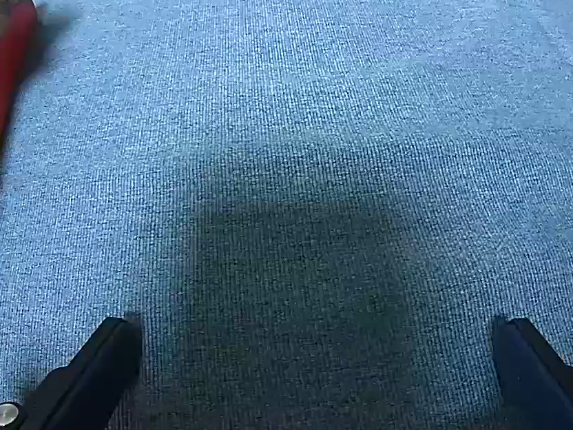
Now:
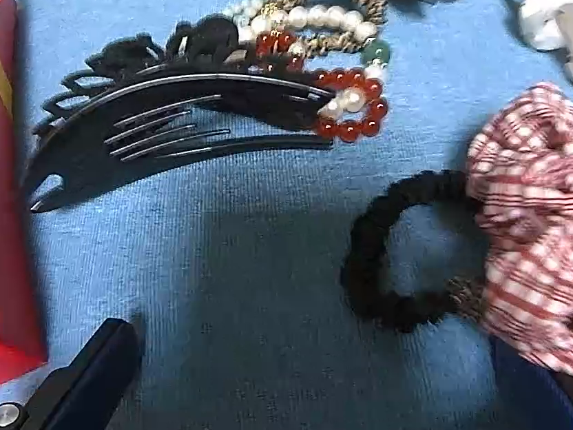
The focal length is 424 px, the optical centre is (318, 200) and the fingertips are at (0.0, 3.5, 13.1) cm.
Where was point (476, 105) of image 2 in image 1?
[482, 116]
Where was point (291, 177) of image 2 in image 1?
[290, 188]
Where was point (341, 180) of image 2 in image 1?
[343, 196]
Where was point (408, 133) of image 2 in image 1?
[413, 147]
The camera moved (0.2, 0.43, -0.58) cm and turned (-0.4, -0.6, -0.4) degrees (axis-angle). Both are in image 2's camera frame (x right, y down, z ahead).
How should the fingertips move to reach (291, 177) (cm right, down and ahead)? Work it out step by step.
In image 1: (290, 188)
Lens distortion: small
With the camera's turn undone = (290, 188) rotated by (0.4, 0.6, 0.4) degrees = (295, 185)
Parallax in y = 185 - 177 = 8 px, too small to triangulate
Depth ≈ 14.4 cm
Right of the camera = (x - centre x) × depth / focal length = (291 - 318) × 14.4 / 424 = -0.9 cm
Down from the camera = (y - centre y) × depth / focal length = (177 - 200) × 14.4 / 424 = -0.8 cm
Offset = (right, down, depth) - fingertips = (-0.9, -0.8, 14.4) - (0.0, 3.5, 13.1) = (-0.9, -4.3, 1.3) cm
Between the fingers? no
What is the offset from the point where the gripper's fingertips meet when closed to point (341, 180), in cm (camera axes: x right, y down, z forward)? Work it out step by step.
In image 1: (343, 196)
Lens distortion: small
With the camera's turn undone = (343, 196) rotated by (0.4, 0.6, 0.4) degrees = (347, 193)
Parallax in y = 193 - 180 = 13 px
Pixels from centre = 193 - 200 = -7 px
Depth = (focal length × move down - pixels from centre × move ahead) / parallax = (424 × 0.43 - (-7) × (-0.58)) / 13 = (182.32 - 4.06) / 13 = 178.26 / 13 = 13.7 cm
Right of the camera = (x - centre x) × depth / focal length = (341 - 318) × 13.7 / 424 = 0.7 cm
Down from the camera = (y - centre y) × depth / focal length = (180 - 200) × 13.7 / 424 = -0.6 cm
Offset = (right, down, depth) - fingertips = (0.7, -0.6, 13.7) - (0.0, 3.5, 13.1) = (0.7, -4.1, 0.6) cm
Between the fingers? no
